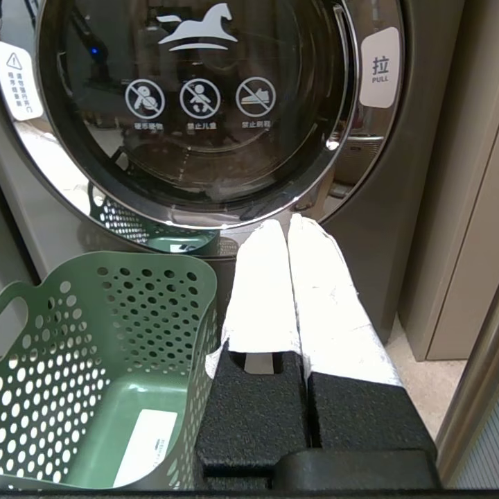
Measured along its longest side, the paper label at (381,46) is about 0.09 m.
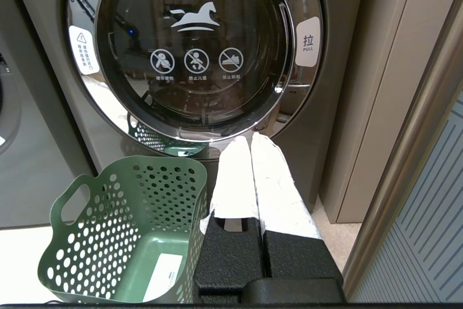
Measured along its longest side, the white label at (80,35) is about 0.09 m.
